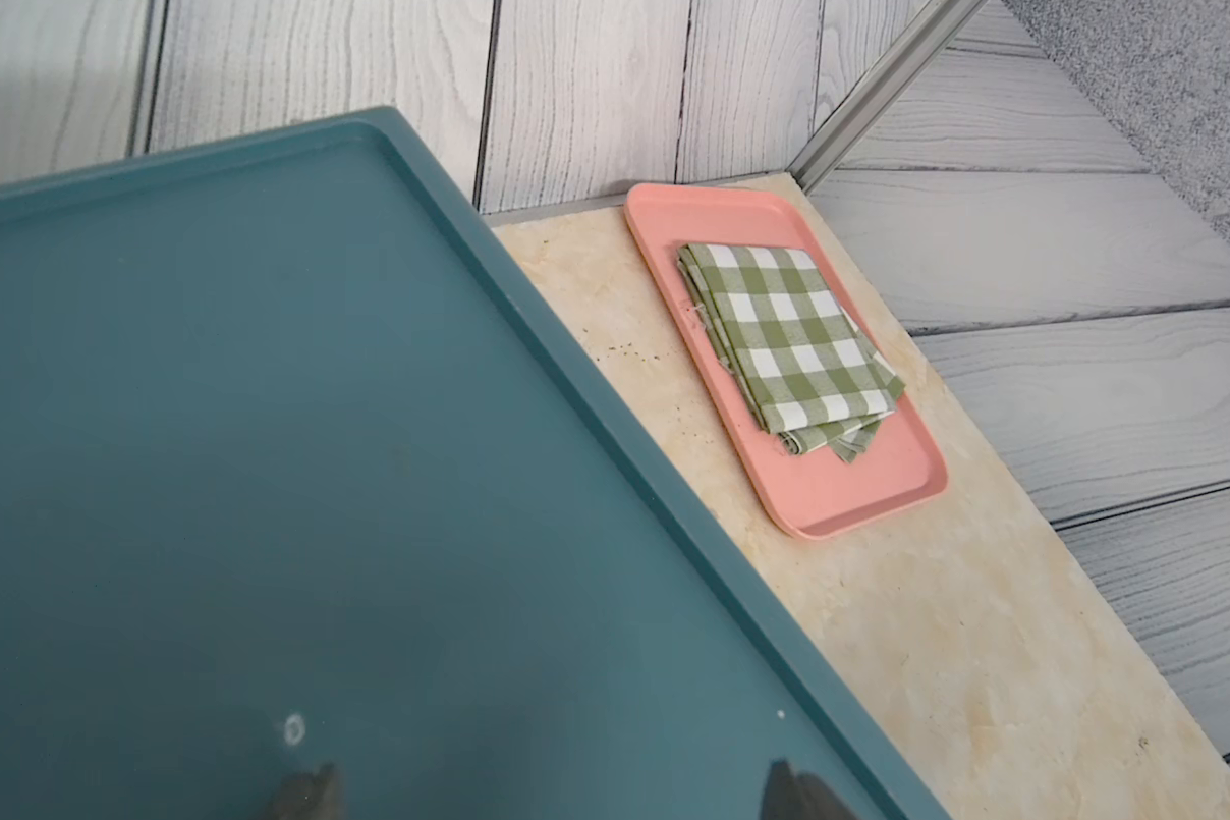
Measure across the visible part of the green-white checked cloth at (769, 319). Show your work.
Actual size ≈ 19.6 cm
Opposite edges: (715, 245), (865, 449)
Size in the image = sqrt((865 - 715)^2 + (449 - 245)^2) = 253 px
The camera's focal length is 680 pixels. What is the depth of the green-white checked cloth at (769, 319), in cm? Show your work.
Distance from the camera = focal length * actual size / size in the image = 680 * 19.6 / 253 = 52.7 cm
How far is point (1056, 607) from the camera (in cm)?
57.6
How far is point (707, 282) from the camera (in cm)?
54.9
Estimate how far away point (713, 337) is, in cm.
53.4
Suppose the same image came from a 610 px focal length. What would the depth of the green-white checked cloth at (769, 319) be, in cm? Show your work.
Distance from the camera = focal length * actual size / size in the image = 610 * 19.6 / 253 = 47.3 cm
